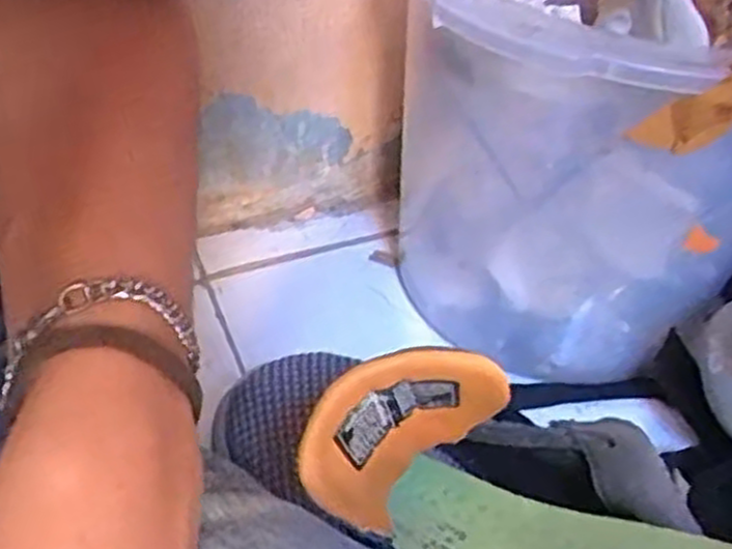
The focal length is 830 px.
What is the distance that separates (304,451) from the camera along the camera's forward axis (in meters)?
0.28

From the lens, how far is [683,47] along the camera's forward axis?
33.2cm

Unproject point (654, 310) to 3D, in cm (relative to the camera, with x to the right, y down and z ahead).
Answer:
(16.4, 2.0, 47.6)

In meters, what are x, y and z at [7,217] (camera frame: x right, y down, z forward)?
(-0.112, -0.018, 0.257)

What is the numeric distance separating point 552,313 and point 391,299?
111mm

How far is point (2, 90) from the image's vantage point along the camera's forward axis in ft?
0.90

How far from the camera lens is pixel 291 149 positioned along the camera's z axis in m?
0.57

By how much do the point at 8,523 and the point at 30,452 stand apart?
0.01 metres

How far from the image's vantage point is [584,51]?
330mm

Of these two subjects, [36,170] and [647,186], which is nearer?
[36,170]

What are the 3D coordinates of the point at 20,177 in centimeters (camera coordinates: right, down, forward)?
(-10.6, -3.0, 25.1)

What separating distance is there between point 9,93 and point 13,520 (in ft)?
0.52

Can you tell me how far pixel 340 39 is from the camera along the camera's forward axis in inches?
20.53

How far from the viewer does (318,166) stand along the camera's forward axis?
59.0 cm

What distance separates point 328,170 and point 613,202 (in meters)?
0.21

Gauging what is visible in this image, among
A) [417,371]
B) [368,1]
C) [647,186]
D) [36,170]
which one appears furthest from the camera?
[368,1]

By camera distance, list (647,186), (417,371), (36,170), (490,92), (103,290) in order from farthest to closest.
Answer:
(647,186) → (490,92) → (417,371) → (36,170) → (103,290)

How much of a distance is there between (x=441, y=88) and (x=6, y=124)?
233mm

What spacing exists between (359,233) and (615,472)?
0.30 m

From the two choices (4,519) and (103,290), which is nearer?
(4,519)

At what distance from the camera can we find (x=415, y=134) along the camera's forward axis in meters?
0.48

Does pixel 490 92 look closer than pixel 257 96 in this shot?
Yes

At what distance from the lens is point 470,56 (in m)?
0.39
